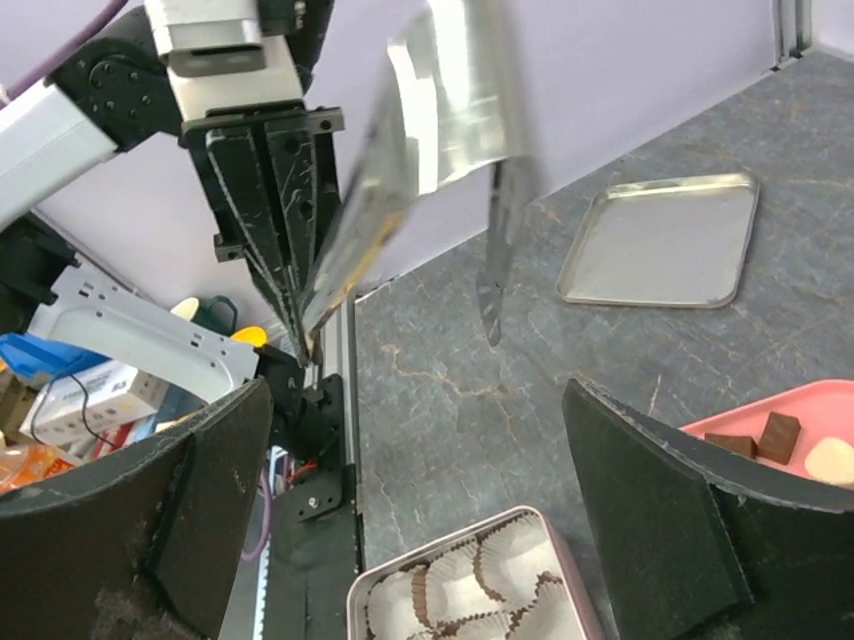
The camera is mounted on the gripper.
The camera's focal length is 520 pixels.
sideways move needed to align with the smooth pink tray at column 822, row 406?
Options: 307 mm left | 307 mm right
307 mm right
Approach-axis distance from fingertips to the smooth pink tray, please.
Options: 173 mm | 342 mm | 123 mm | 243 mm
123 mm
